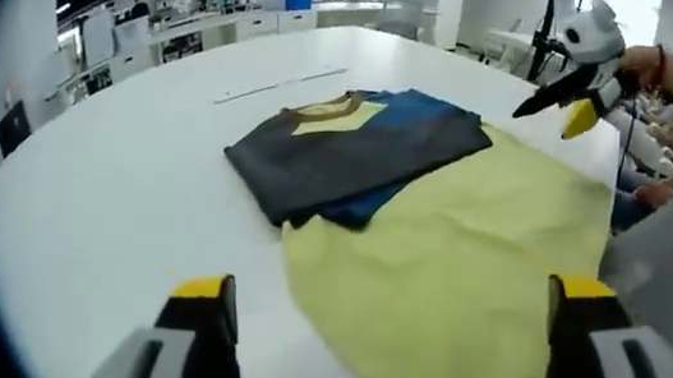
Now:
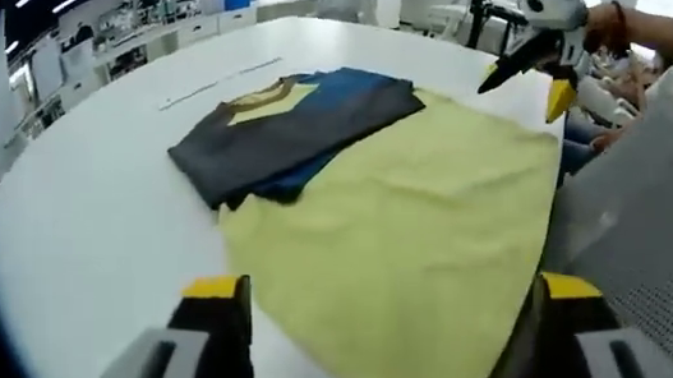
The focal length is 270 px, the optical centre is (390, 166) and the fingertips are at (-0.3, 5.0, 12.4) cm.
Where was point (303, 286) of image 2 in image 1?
[365, 319]
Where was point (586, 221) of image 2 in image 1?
[624, 271]
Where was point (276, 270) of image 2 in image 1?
[340, 299]
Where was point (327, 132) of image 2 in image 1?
[397, 159]
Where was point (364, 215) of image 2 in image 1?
[431, 252]
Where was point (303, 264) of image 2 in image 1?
[367, 297]
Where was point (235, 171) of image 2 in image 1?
[300, 187]
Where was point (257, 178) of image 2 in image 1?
[324, 198]
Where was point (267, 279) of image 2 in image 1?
[329, 307]
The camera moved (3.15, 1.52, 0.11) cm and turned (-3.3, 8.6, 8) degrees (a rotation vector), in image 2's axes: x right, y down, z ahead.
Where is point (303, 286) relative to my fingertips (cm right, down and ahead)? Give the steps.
Same point in image 1: (365, 319)
Lens distortion: too large to triangulate
Depth by eye ~ 16.0 cm
Right of the camera ~ -5.8 cm
Down from the camera ~ 8.0 cm
Offset = (right, down, depth) - fingertips = (-5.8, 8.0, 16.0) - (-0.3, 5.0, 12.4) = (-5.5, 3.0, 3.6) cm
Between the fingers? no
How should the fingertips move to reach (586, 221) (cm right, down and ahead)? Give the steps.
Same point in image 1: (624, 271)
Lens distortion: too large to triangulate
Depth by eye ~ 18.5 cm
Right of the camera ~ 17.1 cm
Down from the camera ~ 4.8 cm
Offset = (right, down, depth) - fingertips = (17.1, 4.8, 18.5) - (-0.3, 5.0, 12.4) = (17.4, -0.2, 6.1) cm
Between the fingers? no
